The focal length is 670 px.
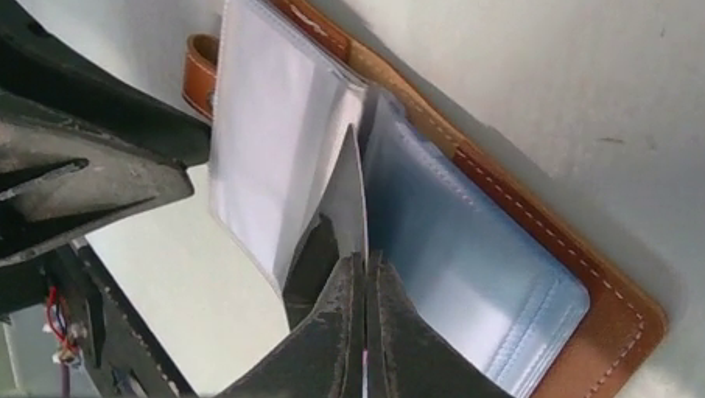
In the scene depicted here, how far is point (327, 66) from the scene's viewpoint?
0.175 metres

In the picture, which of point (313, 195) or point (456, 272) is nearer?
point (456, 272)

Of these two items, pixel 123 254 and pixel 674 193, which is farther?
pixel 123 254

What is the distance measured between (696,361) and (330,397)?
0.081 meters

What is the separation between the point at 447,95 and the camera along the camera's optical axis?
0.516ft

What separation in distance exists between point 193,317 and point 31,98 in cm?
13.0

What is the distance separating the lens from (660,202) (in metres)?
0.120

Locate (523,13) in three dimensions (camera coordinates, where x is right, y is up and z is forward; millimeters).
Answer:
(35, 38, 135)

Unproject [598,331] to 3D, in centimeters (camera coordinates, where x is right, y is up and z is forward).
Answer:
(4.9, -2.7, 13.2)

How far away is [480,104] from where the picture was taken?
0.491 ft

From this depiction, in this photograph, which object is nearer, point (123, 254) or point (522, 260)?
point (522, 260)

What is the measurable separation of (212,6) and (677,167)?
0.174 meters

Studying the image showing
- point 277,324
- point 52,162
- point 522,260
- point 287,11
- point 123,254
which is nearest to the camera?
point 522,260

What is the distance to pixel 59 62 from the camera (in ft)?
0.808

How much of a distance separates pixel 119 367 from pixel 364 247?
1.136ft

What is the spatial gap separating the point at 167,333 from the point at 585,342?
0.282 metres

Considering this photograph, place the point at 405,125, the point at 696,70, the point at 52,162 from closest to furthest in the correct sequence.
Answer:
the point at 696,70 < the point at 405,125 < the point at 52,162

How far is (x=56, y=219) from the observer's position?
245mm

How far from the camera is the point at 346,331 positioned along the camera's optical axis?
100 mm

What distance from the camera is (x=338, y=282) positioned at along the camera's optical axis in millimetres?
125

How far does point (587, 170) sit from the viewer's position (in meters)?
0.131

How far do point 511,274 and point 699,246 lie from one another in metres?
0.038

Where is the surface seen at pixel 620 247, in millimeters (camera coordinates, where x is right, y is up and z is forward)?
(52, -10, 130)
